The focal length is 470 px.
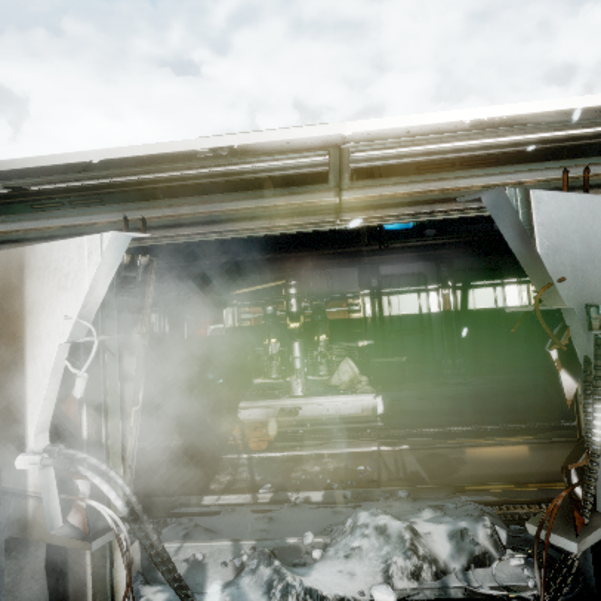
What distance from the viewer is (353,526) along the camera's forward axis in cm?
431

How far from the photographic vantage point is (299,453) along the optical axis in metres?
8.21

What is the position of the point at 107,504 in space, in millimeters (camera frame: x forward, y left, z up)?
(3803, 1391, -1451)

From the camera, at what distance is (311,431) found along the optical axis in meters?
9.24

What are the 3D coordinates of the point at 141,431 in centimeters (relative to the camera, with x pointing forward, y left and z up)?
(1036, 320, -259)

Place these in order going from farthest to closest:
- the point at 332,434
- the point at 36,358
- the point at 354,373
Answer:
the point at 354,373, the point at 332,434, the point at 36,358

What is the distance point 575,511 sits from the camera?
2.65m

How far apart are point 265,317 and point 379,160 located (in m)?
6.01

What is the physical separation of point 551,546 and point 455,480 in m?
2.57

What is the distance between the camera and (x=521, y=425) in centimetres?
835

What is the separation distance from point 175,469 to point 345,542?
180 inches

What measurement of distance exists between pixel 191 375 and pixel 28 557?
922 cm

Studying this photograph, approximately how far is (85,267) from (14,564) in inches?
83.4

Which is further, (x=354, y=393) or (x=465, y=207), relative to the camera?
(x=354, y=393)

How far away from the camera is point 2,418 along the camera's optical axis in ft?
11.5

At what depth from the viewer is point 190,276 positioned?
1139 centimetres

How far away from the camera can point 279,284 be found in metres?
11.6

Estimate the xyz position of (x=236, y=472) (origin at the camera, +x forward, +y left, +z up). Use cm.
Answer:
(770, 94, -256)

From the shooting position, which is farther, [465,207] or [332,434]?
[332,434]

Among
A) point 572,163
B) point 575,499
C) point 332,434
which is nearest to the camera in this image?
point 575,499

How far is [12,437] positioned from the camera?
3.45m

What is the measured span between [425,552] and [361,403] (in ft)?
19.3

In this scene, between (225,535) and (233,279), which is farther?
(233,279)
